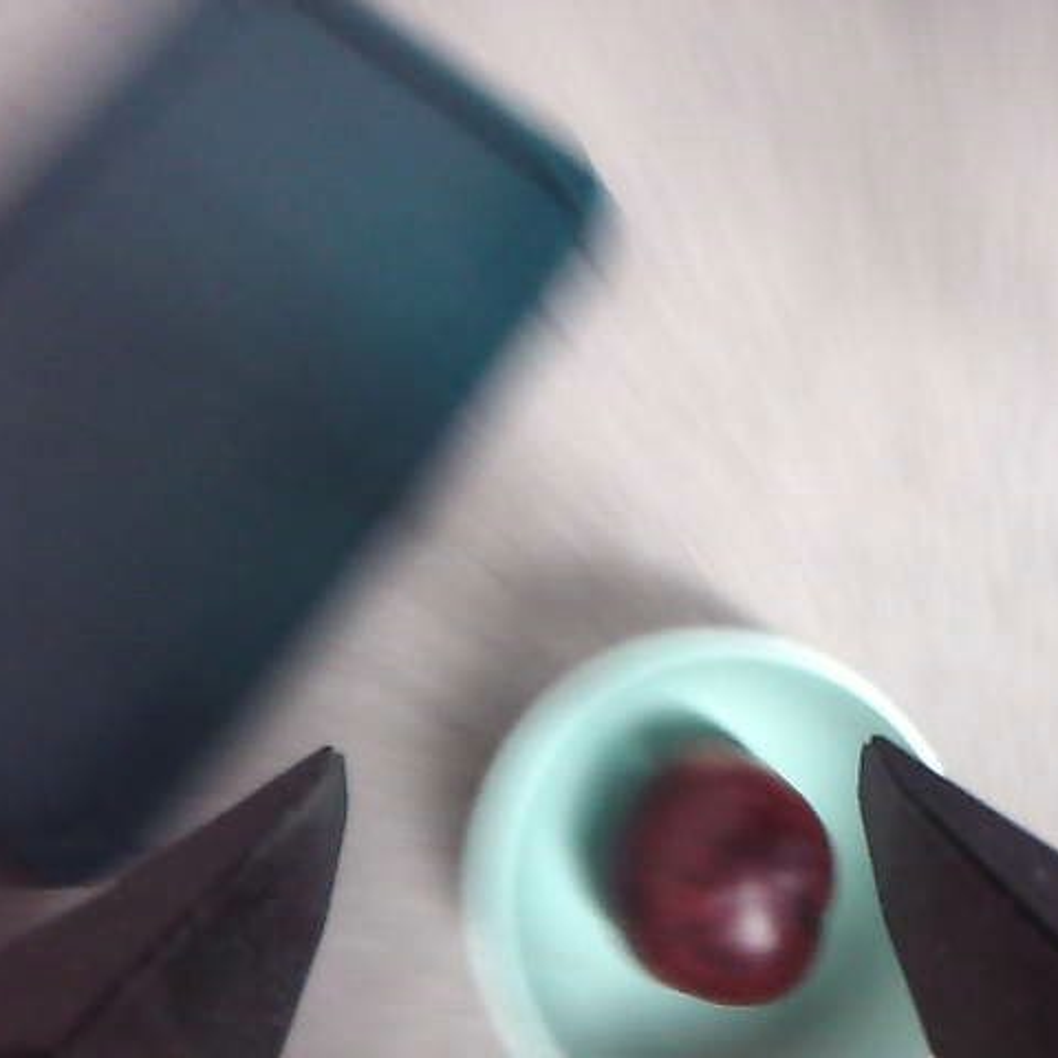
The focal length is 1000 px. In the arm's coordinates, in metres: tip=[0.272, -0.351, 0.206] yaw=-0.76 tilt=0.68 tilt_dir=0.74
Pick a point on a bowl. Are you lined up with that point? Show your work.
Bowl: pixel (549, 838)
Going straight down, the gripper lands at: (581, 824)
Error right in the picture ≈ -0.009 m
Error up in the picture ≈ -0.003 m
Picture right, in the arm's axes = (cos(yaw), sin(yaw)) = (cos(-0.76), sin(-0.76)) = (0.725, -0.689)
Picture up, in the arm's axes = (-sin(yaw), cos(yaw)) = (0.689, 0.725)
Move = error right × picture right + error up × picture up = -0.009 × (0.725, -0.689) + (-0.003) × (0.689, 0.725) = (-0.009, 0.004) m
Goal = tip + move = (0.272, -0.351) + (-0.009, 0.004) = (0.263, -0.347) m
Distance to move = √((-0.009)² + 0.004²) = 0.010 m
Lined up (within 0.02 m)? 0.010 < 0.02, so yes
